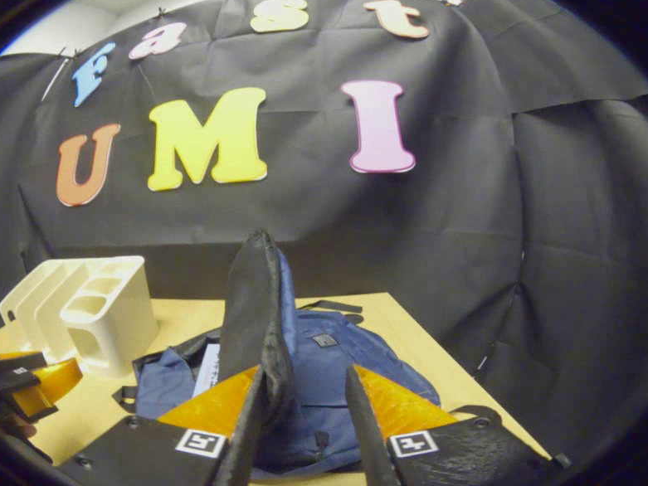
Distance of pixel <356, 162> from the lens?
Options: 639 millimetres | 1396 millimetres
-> 639 millimetres
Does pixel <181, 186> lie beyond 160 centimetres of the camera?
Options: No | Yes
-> No
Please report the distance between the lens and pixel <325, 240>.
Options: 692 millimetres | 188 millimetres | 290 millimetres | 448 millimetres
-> 692 millimetres
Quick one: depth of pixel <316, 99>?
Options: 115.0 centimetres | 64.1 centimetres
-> 64.1 centimetres
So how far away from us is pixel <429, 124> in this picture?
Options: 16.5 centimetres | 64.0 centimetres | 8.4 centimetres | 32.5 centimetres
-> 64.0 centimetres
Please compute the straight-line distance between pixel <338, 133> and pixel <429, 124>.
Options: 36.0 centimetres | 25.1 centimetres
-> 25.1 centimetres
